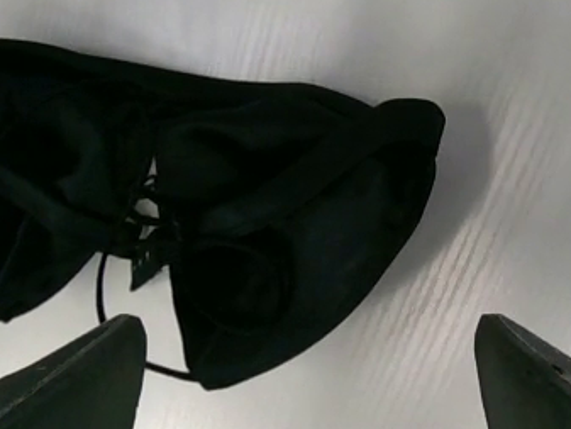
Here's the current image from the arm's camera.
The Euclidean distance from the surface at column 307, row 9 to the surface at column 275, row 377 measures 17 centimeters.
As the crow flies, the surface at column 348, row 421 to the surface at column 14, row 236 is 19 centimeters.
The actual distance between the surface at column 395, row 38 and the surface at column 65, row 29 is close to 19 centimeters.
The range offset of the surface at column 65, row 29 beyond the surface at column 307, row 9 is 7 centimeters.
